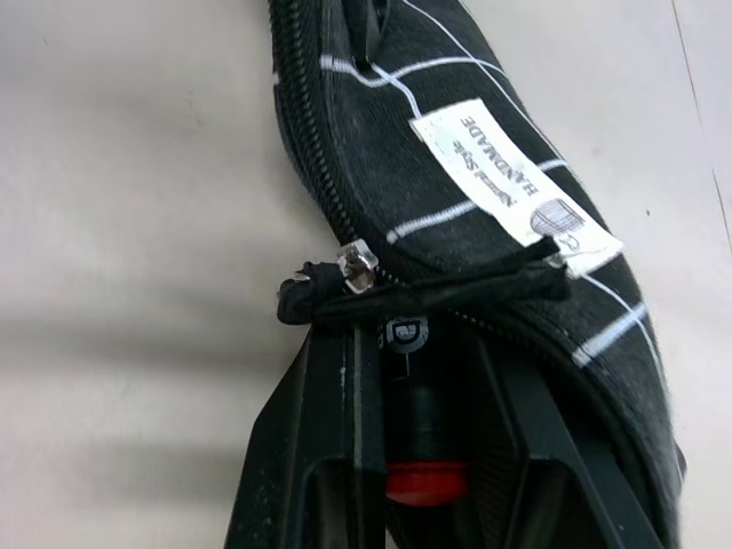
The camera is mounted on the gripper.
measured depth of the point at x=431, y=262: 7.4 centimeters
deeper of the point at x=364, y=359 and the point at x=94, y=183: the point at x=94, y=183
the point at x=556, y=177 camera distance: 9.2 centimeters
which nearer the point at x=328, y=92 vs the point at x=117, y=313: the point at x=328, y=92
